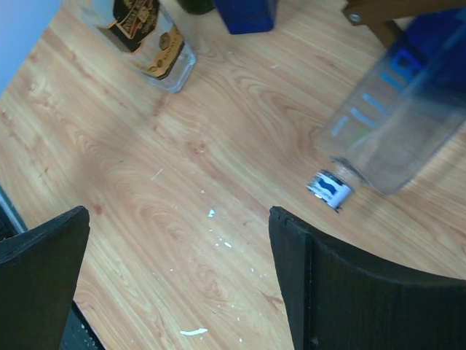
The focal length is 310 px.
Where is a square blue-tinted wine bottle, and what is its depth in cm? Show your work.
Pixel: (248, 14)
Edge pixels: (221, 17), (274, 17)
Apparent size = 274 - 221 = 53 px
Physical size: about 6.3 cm
Distance = focal length * physical size / apparent size = 310 * 6.3 / 53 = 36.8 cm
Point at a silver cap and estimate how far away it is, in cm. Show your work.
Pixel: (328, 187)
Edge pixels: (315, 177), (344, 200)
Apparent size = sqrt((344 - 315)^2 + (200 - 177)^2) = 37 px
Physical size: about 2.8 cm
Distance = focal length * physical size / apparent size = 310 * 2.8 / 37 = 23.5 cm
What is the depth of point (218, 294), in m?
0.35
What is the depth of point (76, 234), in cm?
13.1
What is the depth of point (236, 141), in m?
0.38
